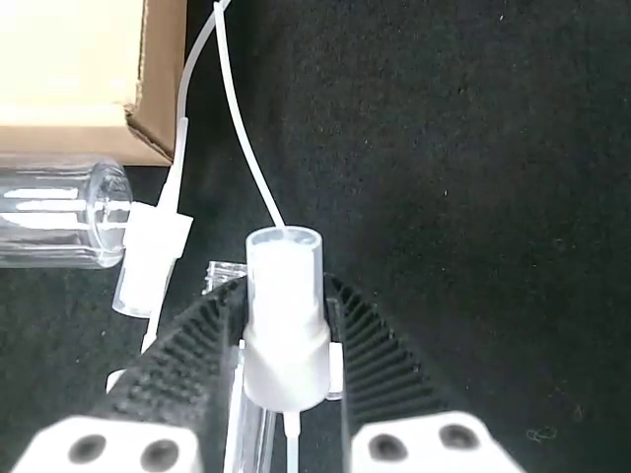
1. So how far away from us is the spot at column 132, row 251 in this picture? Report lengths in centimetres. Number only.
16.5
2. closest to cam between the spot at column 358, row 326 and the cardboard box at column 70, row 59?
spot at column 358, row 326
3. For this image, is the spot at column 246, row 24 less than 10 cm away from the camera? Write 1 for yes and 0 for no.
0
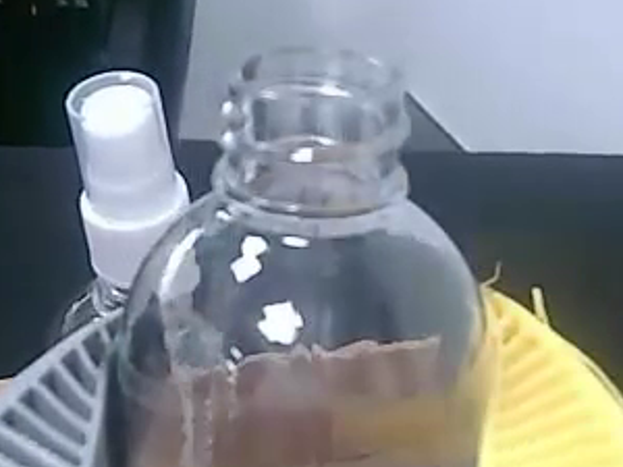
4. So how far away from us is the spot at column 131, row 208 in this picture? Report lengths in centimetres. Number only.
18.7
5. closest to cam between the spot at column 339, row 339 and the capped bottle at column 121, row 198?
spot at column 339, row 339
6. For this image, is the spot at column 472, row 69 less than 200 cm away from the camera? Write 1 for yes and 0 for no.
1
